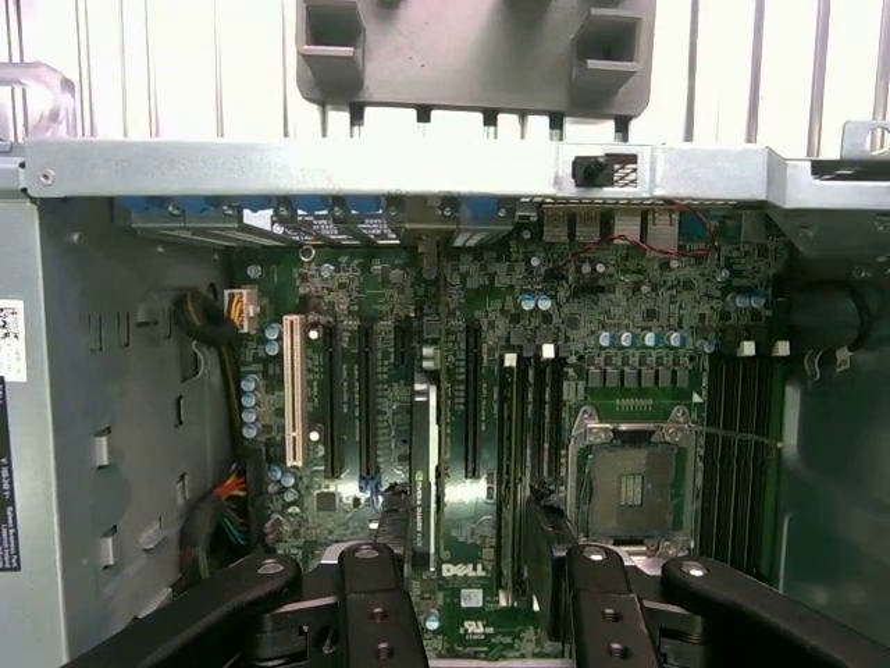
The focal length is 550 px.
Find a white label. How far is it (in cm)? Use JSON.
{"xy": [470, 597], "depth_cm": 33.3}
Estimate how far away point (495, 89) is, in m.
0.32
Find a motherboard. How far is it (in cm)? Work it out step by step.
Position in the image: (470, 379)
Endpoints: (265, 465), (727, 413)
Span in the image = sqrt((727 - 265)^2 + (465 - 413)^2) = 465 px
Actual span: about 27.4 cm
Depth = focal length * actual span / span in the image = 550 * 27.4 / 465 = 32.4 cm
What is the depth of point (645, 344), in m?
0.32
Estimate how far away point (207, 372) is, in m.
0.29
